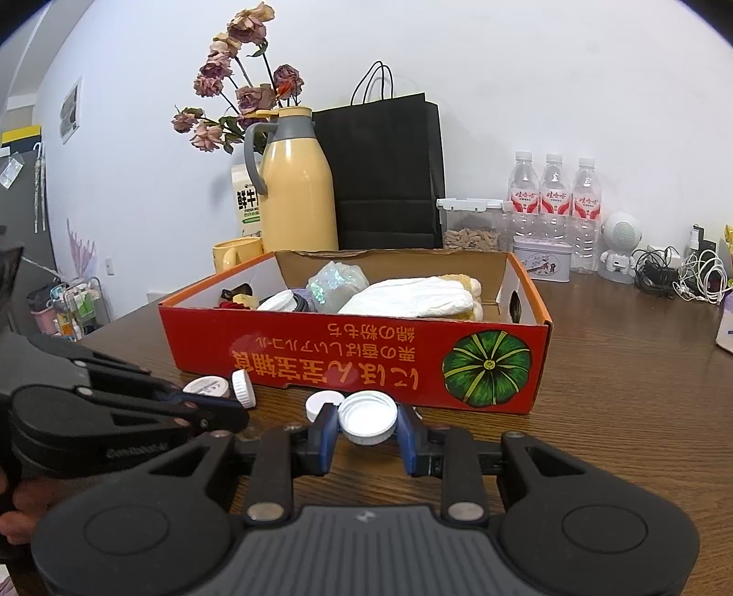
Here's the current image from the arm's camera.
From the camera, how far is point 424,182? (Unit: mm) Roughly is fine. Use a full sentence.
The depth of point 424,182 is 553 mm.

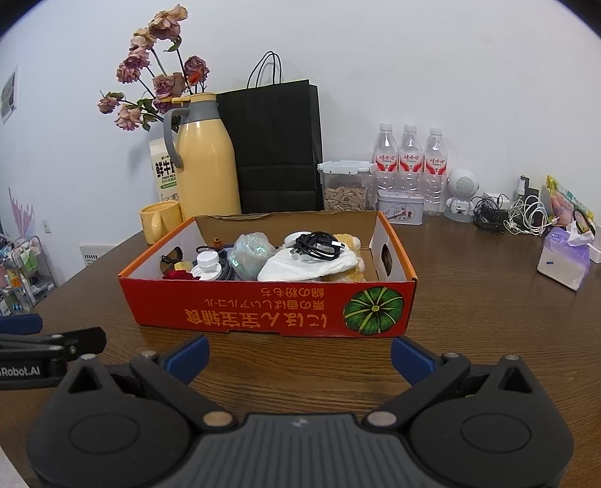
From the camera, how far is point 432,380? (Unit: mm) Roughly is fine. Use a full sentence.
The depth of point 432,380 is 72 mm.

